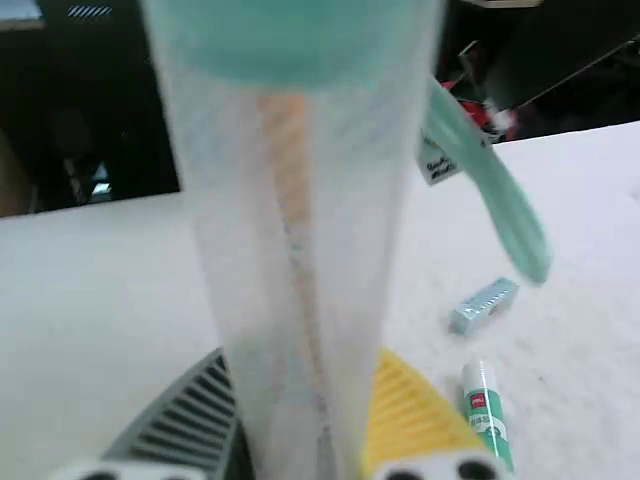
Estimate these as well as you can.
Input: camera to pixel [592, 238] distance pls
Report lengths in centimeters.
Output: Roughly 38.9 cm from the viewpoint.
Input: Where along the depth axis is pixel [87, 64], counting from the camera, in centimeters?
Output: Depth: 49.6 cm.
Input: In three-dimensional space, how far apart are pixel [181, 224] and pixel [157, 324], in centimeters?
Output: Approximately 12.1 cm.
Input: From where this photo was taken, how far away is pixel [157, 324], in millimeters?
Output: It's roughly 325 mm from the lens.
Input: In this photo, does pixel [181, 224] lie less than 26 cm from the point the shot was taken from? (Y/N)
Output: N.
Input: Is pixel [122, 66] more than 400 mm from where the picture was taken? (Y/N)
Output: Y.
